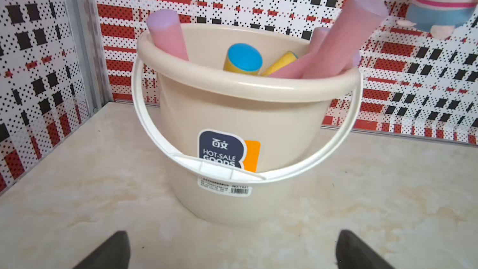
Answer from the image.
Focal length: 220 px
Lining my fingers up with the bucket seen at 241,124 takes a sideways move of 8 mm right.
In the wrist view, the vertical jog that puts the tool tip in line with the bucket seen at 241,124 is 14 mm up.
